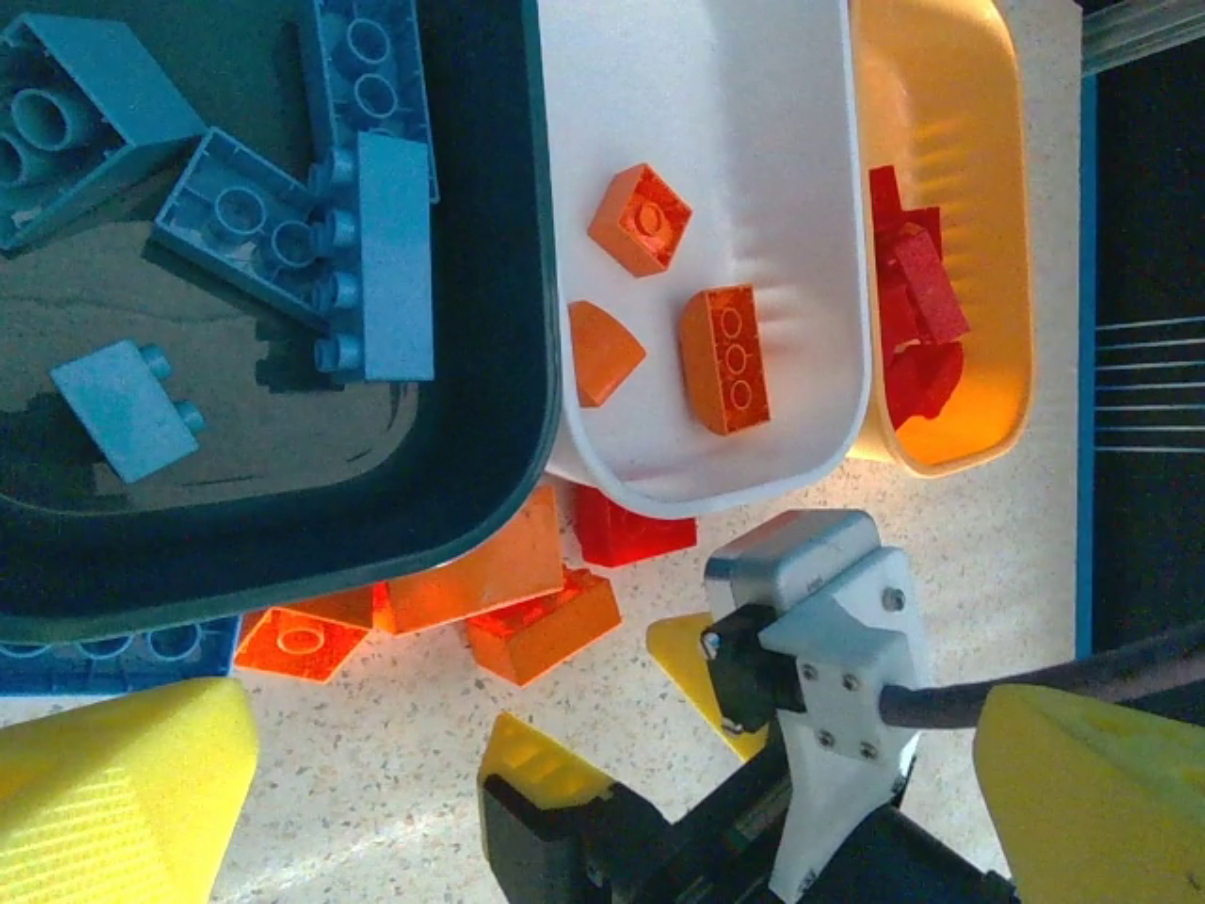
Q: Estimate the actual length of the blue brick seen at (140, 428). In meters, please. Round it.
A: Maybe 0.03 meters.
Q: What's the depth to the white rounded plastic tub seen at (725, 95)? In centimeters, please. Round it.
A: I'd say 34 centimeters.
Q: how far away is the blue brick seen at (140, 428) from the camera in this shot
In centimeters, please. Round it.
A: 18 centimeters, roughly.
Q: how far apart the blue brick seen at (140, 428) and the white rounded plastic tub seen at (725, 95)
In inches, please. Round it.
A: Somewhere around 11 inches.
